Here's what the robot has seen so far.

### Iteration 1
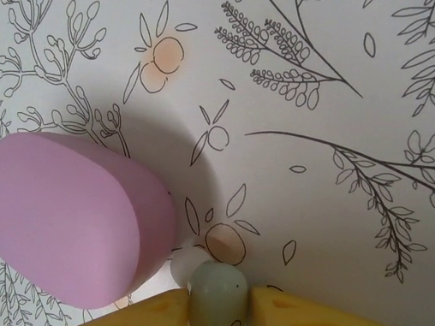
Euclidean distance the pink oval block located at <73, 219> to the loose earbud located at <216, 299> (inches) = 1.7
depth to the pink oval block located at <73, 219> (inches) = 3.3
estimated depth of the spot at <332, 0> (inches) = 3.3

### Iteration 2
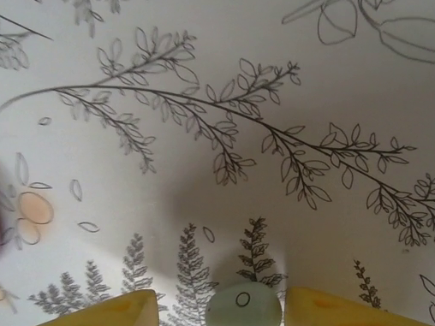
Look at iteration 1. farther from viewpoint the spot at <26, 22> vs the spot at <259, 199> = spot at <26, 22>
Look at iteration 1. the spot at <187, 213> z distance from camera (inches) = 3.9
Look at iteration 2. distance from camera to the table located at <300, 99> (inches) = 3.2
